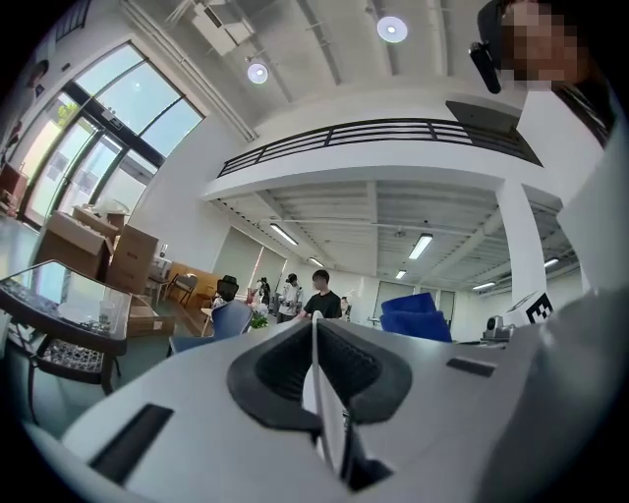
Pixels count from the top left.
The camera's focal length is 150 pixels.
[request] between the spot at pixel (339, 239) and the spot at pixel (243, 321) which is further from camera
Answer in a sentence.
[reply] That's the spot at pixel (339, 239).
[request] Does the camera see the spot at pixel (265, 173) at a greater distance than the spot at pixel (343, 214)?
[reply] no
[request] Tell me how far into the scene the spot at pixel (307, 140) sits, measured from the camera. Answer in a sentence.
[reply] That's 7.8 ft.
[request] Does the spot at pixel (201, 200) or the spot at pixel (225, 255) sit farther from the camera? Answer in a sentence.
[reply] The more distant is the spot at pixel (225, 255).
